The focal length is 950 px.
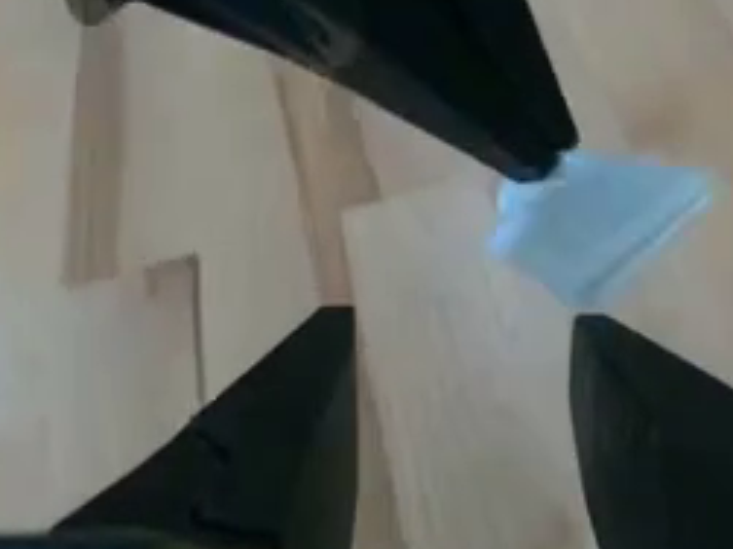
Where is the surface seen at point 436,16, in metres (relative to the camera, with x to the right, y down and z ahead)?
(0.010, -0.037, 0.134)

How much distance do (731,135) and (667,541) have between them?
0.690 feet

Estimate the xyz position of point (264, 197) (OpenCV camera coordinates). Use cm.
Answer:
(-3.1, -2.4, 29.2)

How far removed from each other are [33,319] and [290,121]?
10.1cm

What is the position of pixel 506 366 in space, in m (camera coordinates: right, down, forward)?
(0.035, 0.022, 0.238)

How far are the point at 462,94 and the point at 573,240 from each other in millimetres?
27

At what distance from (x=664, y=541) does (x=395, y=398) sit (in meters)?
0.158

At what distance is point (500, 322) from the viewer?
0.246m

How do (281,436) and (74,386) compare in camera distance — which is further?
(74,386)

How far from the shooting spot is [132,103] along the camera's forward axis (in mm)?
335

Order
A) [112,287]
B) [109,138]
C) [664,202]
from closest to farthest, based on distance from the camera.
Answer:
[664,202]
[112,287]
[109,138]

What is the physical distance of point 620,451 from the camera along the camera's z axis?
91 mm

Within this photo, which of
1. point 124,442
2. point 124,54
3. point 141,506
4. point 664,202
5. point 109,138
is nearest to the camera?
point 141,506

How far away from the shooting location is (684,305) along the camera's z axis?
0.776 ft

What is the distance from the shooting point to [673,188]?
4.94 inches

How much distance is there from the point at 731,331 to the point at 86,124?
225 mm

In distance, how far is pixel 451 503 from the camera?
0.720ft

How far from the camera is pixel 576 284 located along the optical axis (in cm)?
12.7

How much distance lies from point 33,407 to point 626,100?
192 millimetres

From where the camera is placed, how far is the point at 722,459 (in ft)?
0.235

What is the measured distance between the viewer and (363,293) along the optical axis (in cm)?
26.1

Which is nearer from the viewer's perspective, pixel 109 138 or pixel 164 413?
pixel 164 413

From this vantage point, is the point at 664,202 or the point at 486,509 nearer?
the point at 664,202
